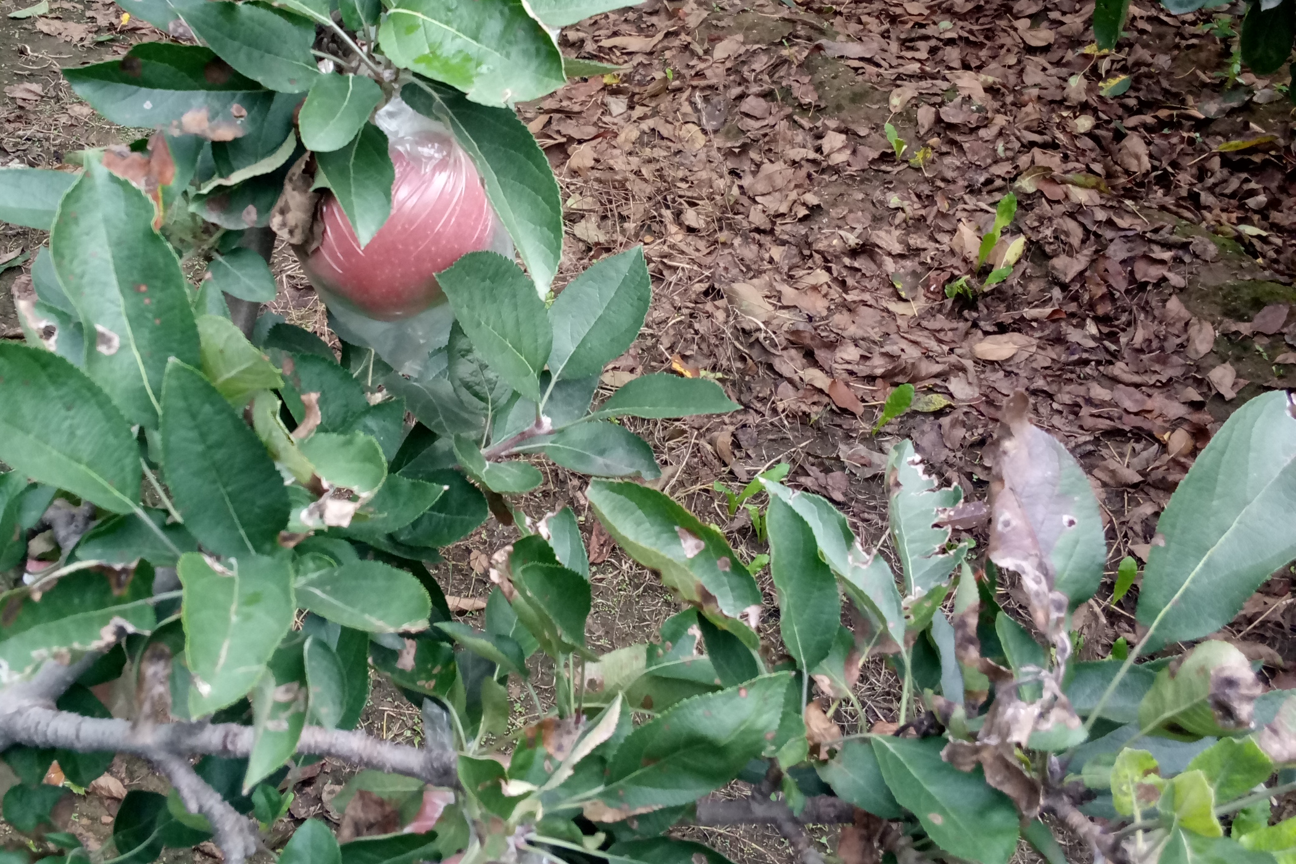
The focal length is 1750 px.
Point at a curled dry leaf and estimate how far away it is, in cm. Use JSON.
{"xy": [1033, 518], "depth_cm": 61.5}
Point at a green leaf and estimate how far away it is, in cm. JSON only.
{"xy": [15, 413], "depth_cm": 49.1}
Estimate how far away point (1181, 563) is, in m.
0.595
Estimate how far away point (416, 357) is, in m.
0.767
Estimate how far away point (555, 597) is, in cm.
59.5
